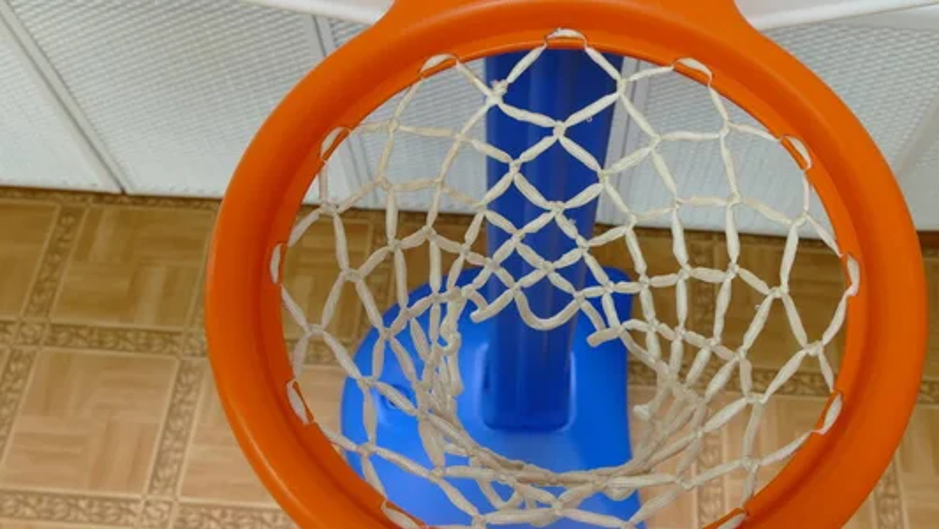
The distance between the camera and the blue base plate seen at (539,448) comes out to 2.2 m.
